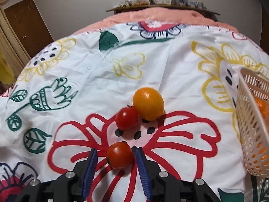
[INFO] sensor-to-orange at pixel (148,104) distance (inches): 5.5
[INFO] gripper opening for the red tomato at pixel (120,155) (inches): 1.0
